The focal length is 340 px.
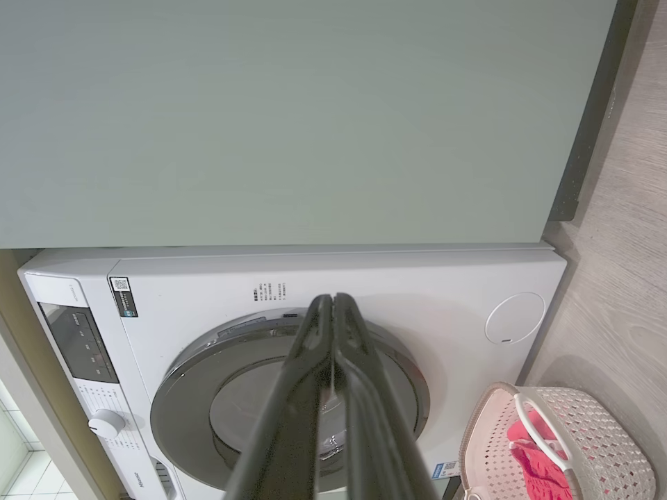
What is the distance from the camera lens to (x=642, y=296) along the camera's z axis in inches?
18.35

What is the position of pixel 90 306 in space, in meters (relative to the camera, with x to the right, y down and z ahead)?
(-0.356, 0.083, 0.487)

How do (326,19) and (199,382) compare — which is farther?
(199,382)

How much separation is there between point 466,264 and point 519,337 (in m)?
0.215

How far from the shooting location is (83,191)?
0.428m

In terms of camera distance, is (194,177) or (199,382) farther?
(199,382)

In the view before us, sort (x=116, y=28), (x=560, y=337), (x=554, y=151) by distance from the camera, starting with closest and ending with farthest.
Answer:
(x=116, y=28) → (x=554, y=151) → (x=560, y=337)

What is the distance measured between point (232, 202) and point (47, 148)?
220 millimetres

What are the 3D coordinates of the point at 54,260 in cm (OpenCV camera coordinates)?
(-40.3, 1.5, 48.1)

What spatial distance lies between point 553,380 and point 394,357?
1.135 ft

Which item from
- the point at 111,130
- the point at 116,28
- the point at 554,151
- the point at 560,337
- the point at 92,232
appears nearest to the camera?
the point at 116,28

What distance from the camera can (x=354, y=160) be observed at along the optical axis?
0.462 meters

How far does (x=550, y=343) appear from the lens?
63.5 centimetres

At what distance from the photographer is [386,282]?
528 mm

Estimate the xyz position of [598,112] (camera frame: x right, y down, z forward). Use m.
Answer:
(0.390, -0.202, 0.505)

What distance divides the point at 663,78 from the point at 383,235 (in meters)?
0.425

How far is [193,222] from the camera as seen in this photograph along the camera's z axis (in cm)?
46.6

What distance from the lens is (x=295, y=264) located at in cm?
50.4

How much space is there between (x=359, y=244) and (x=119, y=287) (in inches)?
13.81

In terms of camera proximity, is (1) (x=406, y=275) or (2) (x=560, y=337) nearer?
(1) (x=406, y=275)

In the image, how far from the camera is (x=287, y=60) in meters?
0.407

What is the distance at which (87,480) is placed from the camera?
2.097 feet

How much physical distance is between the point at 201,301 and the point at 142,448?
387 mm
